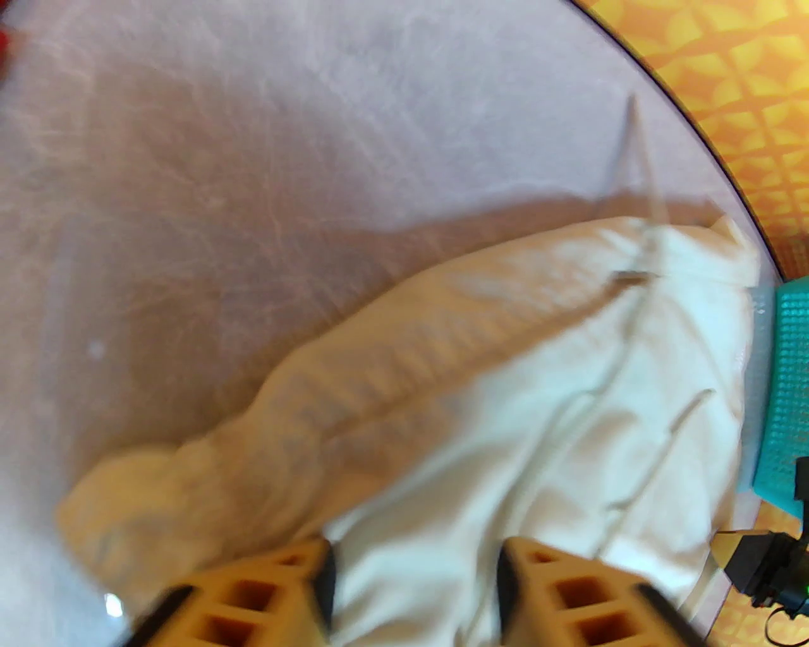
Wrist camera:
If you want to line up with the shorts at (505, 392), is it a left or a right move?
Should be right.
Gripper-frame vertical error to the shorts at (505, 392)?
Moving 1.1 cm up aligns it.
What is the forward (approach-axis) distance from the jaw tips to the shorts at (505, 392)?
4.1 cm or so.
